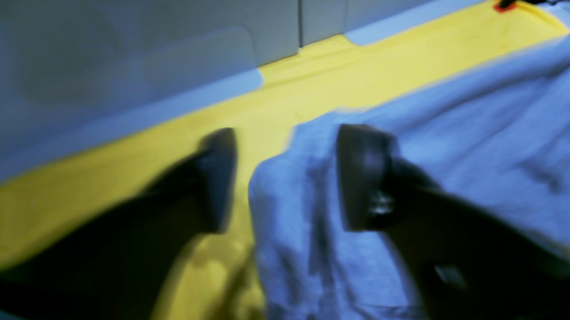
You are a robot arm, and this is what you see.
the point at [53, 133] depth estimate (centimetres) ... 43
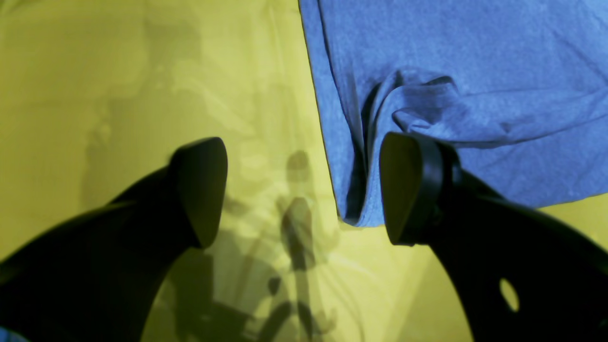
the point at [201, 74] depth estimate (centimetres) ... 23
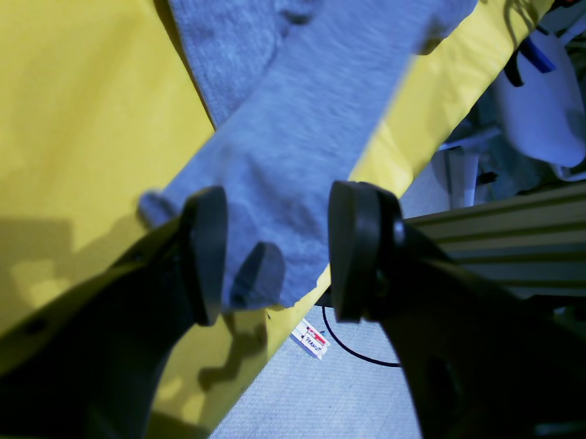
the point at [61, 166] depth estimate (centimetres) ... 15
